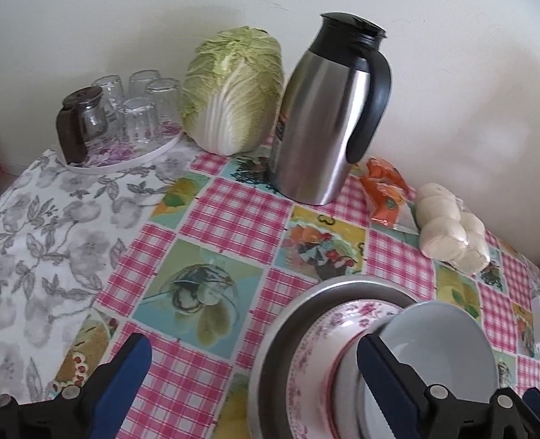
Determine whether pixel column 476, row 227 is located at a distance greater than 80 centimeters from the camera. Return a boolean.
False
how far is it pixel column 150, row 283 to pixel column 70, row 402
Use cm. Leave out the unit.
23.4
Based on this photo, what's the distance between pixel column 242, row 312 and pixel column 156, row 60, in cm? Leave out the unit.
53.5
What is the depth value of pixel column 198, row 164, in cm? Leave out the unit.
41.8
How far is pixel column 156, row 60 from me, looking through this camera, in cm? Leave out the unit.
47.0
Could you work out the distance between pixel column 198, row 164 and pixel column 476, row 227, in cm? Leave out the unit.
47.5
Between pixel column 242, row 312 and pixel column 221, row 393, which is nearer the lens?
pixel column 221, row 393
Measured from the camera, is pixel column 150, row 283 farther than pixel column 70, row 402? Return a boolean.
True
